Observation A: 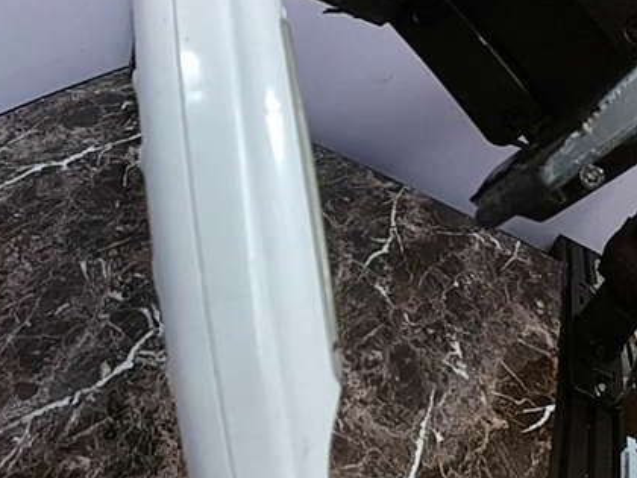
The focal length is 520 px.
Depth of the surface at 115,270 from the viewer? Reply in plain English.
Looks like 16.5 inches.
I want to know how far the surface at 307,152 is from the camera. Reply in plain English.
I'd say 2.7 inches.
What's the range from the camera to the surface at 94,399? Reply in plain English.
About 12.5 inches from the camera.
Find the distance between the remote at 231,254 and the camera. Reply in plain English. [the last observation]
2.3 inches.
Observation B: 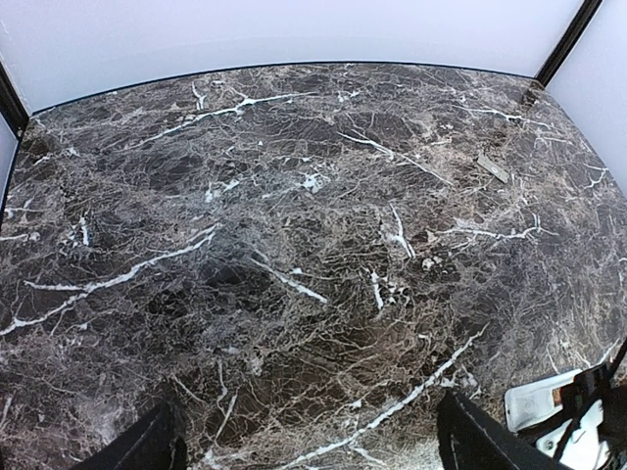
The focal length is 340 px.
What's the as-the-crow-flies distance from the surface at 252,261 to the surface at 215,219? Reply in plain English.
I'd say 2.5 inches.
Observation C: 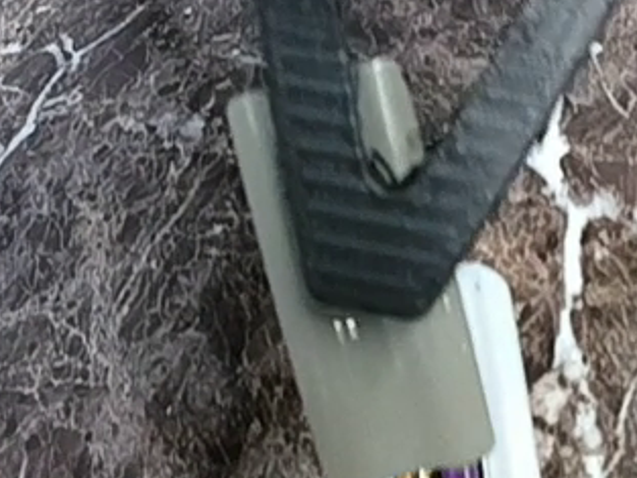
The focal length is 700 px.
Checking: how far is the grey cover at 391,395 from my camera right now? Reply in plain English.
Estimated at 3.5 inches.
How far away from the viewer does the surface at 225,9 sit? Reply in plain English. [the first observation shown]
2.4 inches from the camera.
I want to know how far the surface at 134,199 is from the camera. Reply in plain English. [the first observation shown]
Its depth is about 19.7 inches.
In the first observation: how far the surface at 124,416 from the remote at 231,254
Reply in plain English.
Just about 12.0 inches.
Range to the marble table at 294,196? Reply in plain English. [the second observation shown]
It's roughly 14.6 inches from the lens.
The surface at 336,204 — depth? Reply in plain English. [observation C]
Looks like 3.2 inches.
